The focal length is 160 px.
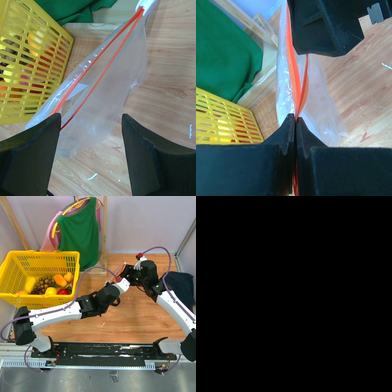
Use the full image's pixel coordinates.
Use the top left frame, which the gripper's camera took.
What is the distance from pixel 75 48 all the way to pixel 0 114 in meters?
0.270

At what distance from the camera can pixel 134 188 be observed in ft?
0.325

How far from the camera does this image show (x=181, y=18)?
1.095 ft

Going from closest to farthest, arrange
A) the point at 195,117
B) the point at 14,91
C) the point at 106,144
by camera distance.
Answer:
the point at 195,117 → the point at 14,91 → the point at 106,144

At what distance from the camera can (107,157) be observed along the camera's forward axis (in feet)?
1.245

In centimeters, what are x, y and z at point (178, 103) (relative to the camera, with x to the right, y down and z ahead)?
(16.1, 1.0, 31.7)

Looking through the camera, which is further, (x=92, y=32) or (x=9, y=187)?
(x=92, y=32)

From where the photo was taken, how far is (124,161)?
14.08 inches

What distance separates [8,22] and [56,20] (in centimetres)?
15.3

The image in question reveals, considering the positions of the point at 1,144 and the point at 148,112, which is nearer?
the point at 1,144

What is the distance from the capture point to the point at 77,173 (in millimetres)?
416

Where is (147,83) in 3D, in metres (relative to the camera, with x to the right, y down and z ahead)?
(0.110, -0.032, 0.354)

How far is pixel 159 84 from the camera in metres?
0.340

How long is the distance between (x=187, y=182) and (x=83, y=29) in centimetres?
41.5

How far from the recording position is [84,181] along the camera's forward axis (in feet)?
1.323

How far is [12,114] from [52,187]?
0.803 ft

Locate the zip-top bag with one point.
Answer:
[111, 77]

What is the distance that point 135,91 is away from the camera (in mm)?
365
